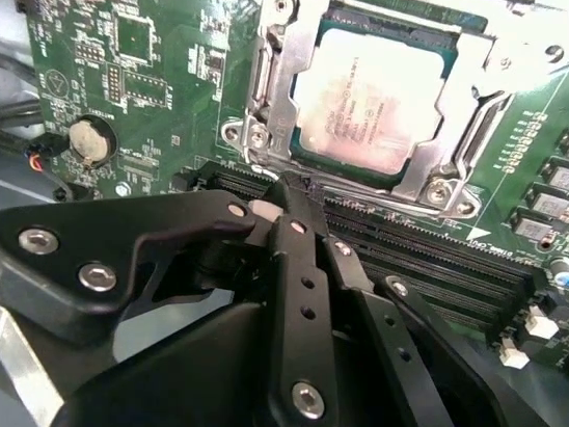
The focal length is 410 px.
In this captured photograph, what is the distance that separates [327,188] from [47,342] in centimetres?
12.1

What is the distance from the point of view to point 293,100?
0.145 m

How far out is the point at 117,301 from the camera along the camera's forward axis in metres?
0.066

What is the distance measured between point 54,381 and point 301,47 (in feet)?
0.382

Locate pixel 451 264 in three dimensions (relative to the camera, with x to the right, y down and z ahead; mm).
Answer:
(67, 21, 169)

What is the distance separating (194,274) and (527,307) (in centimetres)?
12.7

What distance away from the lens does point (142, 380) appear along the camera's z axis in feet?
0.195

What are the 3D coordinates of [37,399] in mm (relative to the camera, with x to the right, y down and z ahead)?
(-39, 29, 62)

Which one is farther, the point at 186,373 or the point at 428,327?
the point at 428,327

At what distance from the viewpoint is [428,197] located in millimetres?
151

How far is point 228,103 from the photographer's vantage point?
0.160 metres

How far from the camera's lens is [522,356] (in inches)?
6.45

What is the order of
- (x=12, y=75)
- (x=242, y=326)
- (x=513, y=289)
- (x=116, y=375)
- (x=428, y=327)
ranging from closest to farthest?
(x=116, y=375) → (x=242, y=326) → (x=428, y=327) → (x=513, y=289) → (x=12, y=75)

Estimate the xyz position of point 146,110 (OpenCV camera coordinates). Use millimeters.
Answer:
(-58, -43, 172)

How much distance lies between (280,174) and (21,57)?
14.3 cm

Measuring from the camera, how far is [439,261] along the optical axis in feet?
0.557

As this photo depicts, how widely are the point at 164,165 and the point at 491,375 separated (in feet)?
0.484

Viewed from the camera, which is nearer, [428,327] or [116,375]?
[116,375]

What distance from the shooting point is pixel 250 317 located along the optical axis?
8.4 centimetres

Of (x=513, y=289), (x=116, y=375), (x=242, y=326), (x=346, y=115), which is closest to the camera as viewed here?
(x=116, y=375)

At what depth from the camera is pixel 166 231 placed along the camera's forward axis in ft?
0.288
